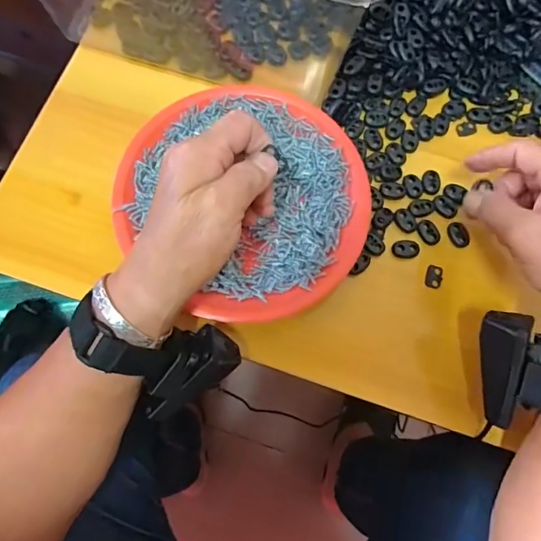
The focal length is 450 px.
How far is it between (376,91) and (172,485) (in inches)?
19.68

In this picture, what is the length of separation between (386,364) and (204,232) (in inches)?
8.09

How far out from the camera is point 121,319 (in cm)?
25.3

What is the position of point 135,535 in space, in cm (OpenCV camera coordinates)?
(-11.0, 21.5, 37.2)

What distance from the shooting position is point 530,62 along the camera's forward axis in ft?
1.341

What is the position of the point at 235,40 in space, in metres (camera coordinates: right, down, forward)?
(-0.033, -0.212, 0.408)

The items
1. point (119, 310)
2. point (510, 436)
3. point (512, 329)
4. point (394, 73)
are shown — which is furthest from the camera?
point (394, 73)

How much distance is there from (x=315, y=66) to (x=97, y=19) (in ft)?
0.680

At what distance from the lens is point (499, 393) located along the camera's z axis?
0.293 meters

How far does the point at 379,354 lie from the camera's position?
371mm

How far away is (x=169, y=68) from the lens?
405 mm

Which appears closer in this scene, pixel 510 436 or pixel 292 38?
pixel 510 436

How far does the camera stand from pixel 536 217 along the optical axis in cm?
28.0

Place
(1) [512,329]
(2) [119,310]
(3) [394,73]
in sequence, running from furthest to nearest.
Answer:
1. (3) [394,73]
2. (1) [512,329]
3. (2) [119,310]

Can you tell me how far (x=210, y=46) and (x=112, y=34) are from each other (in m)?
0.094

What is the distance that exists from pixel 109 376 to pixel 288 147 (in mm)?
224

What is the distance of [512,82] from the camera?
0.413 m

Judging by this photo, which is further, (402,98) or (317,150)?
(402,98)

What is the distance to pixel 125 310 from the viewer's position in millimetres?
253

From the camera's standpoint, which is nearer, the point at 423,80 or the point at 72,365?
the point at 72,365

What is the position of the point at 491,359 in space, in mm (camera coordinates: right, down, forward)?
(140, 56, 294)

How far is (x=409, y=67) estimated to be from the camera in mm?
399

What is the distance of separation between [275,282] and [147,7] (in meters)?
0.291
